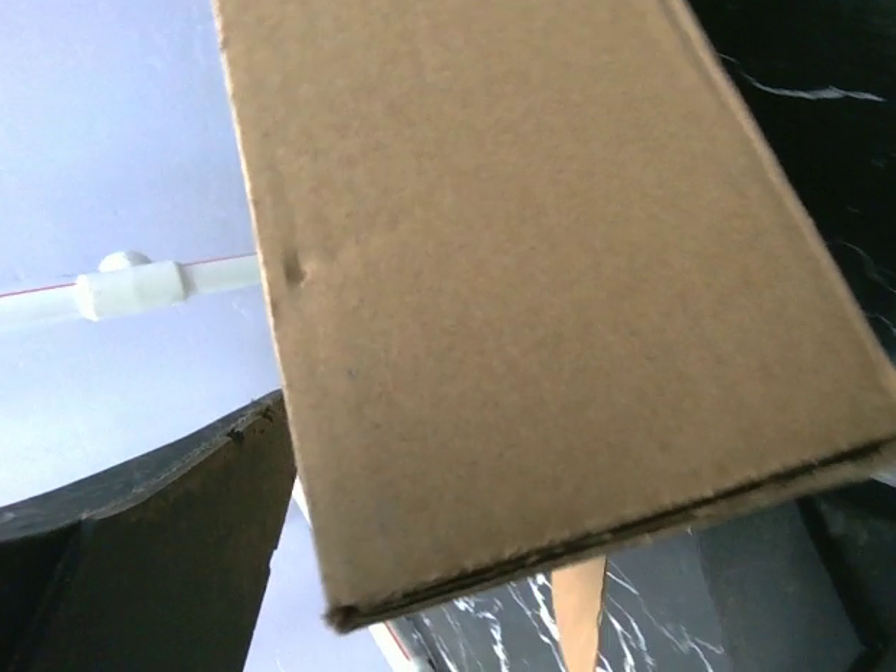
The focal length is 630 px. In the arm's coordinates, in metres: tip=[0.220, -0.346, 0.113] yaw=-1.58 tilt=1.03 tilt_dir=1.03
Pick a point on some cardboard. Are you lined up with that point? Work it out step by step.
Cardboard: pixel (588, 372)
Spot straight below the gripper: (735, 314)
Offset right in the image ≈ 0.050 m, ignoring height (the point only appears left of the landing spot because of the viewpoint)
Offset up in the image ≈ 0.036 m, ignoring height (the point only appears below the landing spot because of the viewpoint)
Image right, in the arm's axes = (cos(yaw), sin(yaw)) = (cos(-1.58), sin(-1.58)) = (-0.009, -1.000)
Image up, in the arm's axes = (-sin(yaw), cos(yaw)) = (1.000, -0.009)
Move = offset right × image right + offset up × image up = 0.050 × (-0.009, -1.000) + 0.036 × (1.000, -0.009) = (0.036, -0.050) m
New position = tip + move = (0.220, -0.346) + (0.036, -0.050) = (0.256, -0.396) m
Distance to move = √(0.036² + (-0.050)²) = 0.062 m
Lined up (within 0.02 m)? 0.062 ≥ 0.02, so no
